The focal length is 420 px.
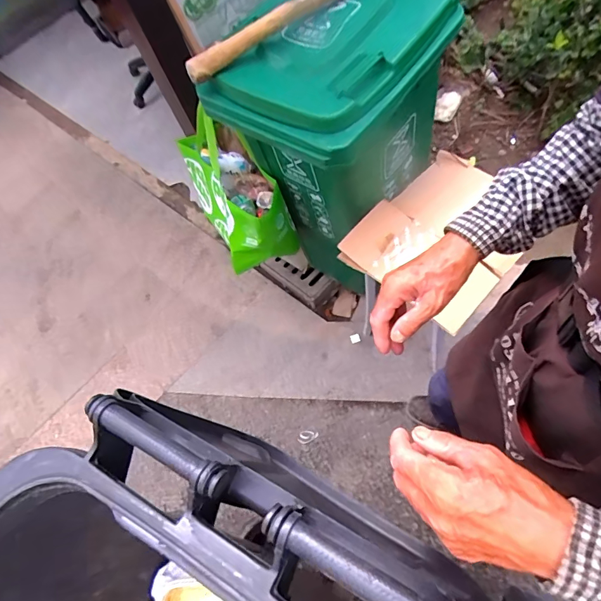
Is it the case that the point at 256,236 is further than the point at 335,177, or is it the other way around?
the point at 256,236

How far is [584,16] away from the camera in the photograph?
1.337 meters

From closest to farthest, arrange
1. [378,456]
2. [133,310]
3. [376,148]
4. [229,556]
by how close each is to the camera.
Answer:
[229,556], [376,148], [378,456], [133,310]

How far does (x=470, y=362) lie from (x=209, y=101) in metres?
0.703

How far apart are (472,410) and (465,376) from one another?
6.8cm

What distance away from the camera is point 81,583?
0.613m

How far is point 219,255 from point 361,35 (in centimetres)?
99.6

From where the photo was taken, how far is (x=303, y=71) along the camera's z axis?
2.860 ft

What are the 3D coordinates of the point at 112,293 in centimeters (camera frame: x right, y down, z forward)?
(-72.5, -2.6, 162.3)

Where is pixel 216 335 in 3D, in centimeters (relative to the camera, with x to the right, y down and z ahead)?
(-30.8, 12.9, 154.3)

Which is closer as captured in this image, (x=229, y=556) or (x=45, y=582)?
(x=229, y=556)

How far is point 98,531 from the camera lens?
1.967 ft

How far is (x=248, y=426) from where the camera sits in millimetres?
1387

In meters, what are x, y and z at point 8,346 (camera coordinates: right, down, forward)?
(-1.109, 0.175, 1.598)

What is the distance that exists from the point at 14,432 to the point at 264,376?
87.5 cm

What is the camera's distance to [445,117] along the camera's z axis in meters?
1.723

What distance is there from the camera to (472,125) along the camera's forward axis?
5.496 feet

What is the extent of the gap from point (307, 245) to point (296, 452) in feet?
2.377

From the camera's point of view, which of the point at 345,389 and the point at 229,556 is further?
the point at 345,389

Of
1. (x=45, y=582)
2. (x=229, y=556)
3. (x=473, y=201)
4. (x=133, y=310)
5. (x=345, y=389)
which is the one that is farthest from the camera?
(x=133, y=310)

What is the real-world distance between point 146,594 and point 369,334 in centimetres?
97.4

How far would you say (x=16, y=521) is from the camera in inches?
18.34

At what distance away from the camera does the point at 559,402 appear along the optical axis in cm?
42.2
